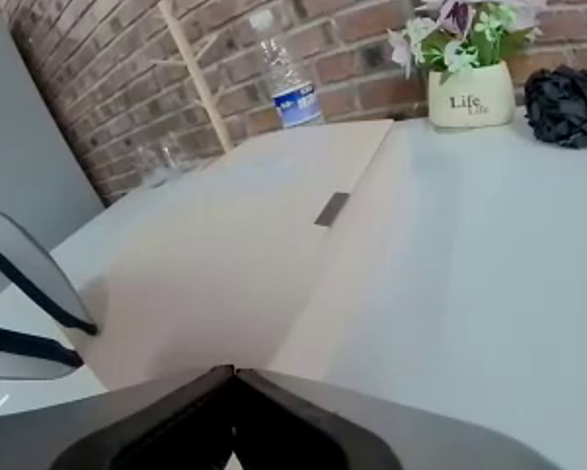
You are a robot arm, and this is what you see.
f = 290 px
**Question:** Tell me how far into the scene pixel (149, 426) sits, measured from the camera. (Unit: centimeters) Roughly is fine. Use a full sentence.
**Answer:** From the lens, pixel (149, 426) is about 6 centimeters away.

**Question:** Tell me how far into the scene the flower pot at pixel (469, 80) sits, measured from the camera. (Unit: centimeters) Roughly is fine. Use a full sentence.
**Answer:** From the lens, the flower pot at pixel (469, 80) is about 34 centimeters away.

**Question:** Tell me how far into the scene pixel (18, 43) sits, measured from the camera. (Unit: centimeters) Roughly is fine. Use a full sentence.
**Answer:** From the lens, pixel (18, 43) is about 65 centimeters away.

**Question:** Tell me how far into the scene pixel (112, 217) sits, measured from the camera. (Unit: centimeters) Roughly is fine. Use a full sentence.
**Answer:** From the lens, pixel (112, 217) is about 57 centimeters away.

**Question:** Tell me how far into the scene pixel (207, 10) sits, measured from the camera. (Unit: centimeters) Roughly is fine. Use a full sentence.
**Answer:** From the lens, pixel (207, 10) is about 47 centimeters away.

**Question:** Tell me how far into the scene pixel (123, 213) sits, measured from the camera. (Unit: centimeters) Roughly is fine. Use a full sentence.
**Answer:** From the lens, pixel (123, 213) is about 56 centimeters away.

